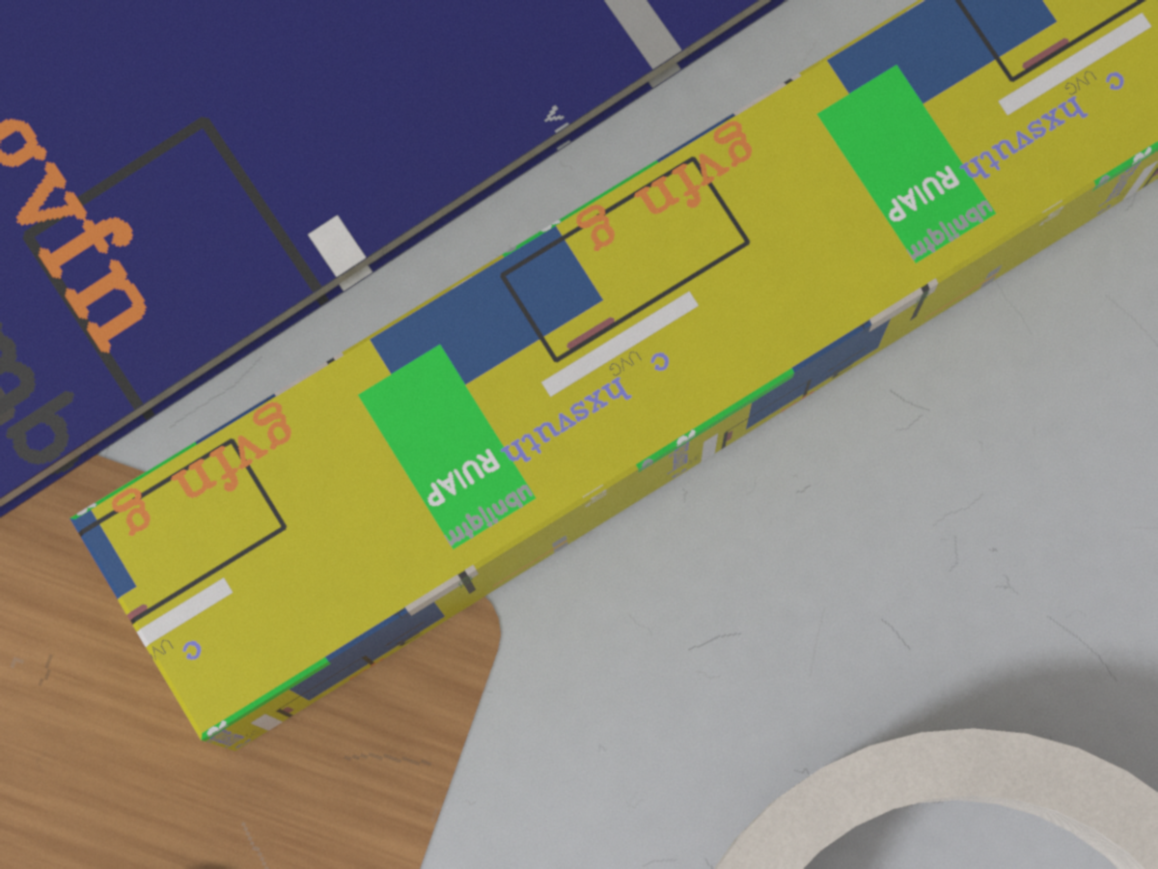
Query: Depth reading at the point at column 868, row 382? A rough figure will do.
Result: about 46cm
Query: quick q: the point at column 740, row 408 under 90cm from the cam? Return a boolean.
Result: true
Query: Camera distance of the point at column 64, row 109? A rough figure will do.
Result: about 46cm
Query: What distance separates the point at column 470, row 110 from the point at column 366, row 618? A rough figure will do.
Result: about 9cm
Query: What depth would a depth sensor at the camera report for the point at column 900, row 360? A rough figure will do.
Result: about 46cm
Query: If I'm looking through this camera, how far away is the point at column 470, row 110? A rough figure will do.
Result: about 46cm
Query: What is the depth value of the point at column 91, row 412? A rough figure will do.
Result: about 45cm
